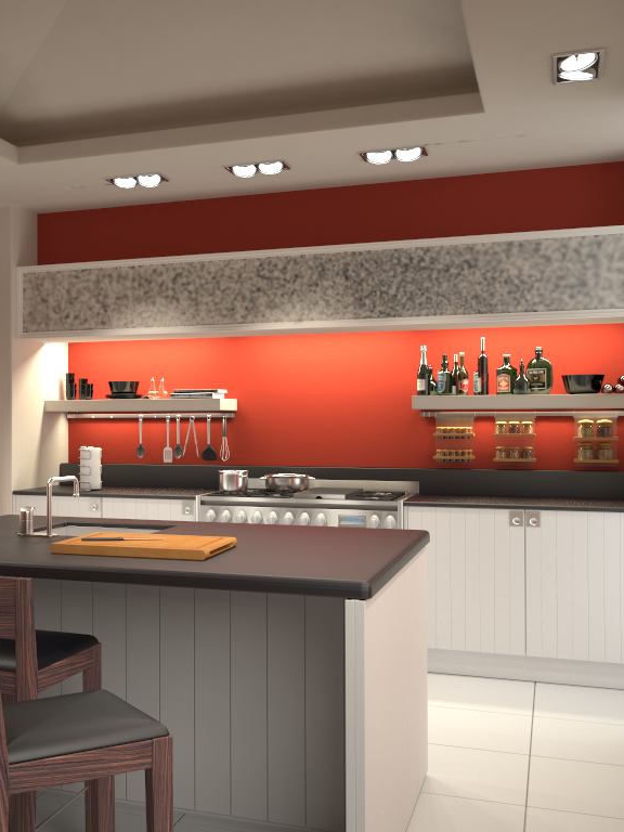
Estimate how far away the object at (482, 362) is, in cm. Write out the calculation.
Edge pixels: (482, 336), (482, 394)
Real span ≈ 37.2 cm
Span in the image = 394 - 336 = 58 px
Focal length ≈ 960 px
Depth = focal length × real span / span in the image = 960 × 37.2 / 58 = 615.7 cm
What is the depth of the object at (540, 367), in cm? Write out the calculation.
Edge pixels: (538, 346), (540, 393)
Real span ≈ 29.7 cm
Span in the image = √((540 - 538)² + (393 - 346)²) = 47 px
Depth = focal length × real span / span in the image = 960 × 29.7 / 47 = 606.6 cm
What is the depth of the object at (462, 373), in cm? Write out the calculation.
Edge pixels: (462, 352), (463, 395)
Real span ≈ 27.7 cm
Span in the image = √((463 - 462)² + (395 - 352)²) = 43 px
Depth = focal length × real span / span in the image = 960 × 27.7 / 43 = 618.4 cm
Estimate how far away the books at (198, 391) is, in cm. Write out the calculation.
Edge pixels: (171, 392), (227, 391)
Real span ≈ 39.5 cm
Span in the image = √((227 - 171)² + (392 - 391)²) = 56 px
Depth = focal length × real span / span in the image = 960 × 39.5 / 56 = 677.1 cm
